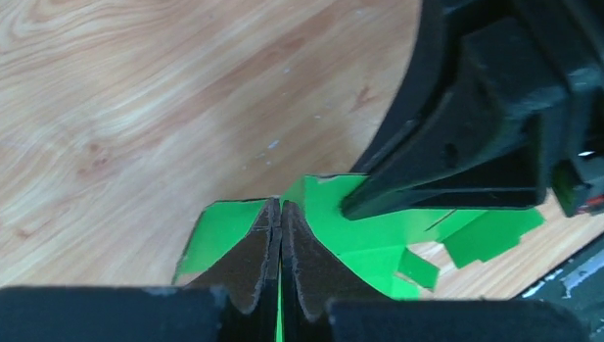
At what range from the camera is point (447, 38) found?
0.107 metres

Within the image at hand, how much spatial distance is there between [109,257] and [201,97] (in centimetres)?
13.1

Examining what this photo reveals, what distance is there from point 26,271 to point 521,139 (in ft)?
1.039

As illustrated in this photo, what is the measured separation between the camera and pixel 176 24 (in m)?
0.289

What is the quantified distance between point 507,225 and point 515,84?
0.617 ft

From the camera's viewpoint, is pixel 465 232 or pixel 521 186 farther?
pixel 465 232

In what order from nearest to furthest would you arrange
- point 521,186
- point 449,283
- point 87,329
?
point 87,329 < point 521,186 < point 449,283

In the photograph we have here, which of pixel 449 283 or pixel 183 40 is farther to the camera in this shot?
pixel 449 283

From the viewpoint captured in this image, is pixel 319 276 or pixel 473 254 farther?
pixel 473 254

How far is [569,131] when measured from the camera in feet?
0.336

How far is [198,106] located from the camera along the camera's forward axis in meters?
0.297

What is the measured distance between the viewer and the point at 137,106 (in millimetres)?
290

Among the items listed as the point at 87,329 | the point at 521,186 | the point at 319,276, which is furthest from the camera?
the point at 521,186

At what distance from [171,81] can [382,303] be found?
0.286 metres

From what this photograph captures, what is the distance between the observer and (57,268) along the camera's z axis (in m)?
0.292

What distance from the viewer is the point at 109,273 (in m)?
0.298

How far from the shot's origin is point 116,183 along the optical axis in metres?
0.293

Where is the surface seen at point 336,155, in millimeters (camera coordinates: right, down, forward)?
(25, -12, 316)

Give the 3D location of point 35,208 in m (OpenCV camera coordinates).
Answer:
(-0.185, 0.026, 0.286)

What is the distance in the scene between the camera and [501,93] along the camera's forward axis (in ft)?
0.289

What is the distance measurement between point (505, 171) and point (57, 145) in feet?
0.904

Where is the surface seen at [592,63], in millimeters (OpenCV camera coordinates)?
(57, -21, 84)

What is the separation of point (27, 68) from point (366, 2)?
0.242 meters
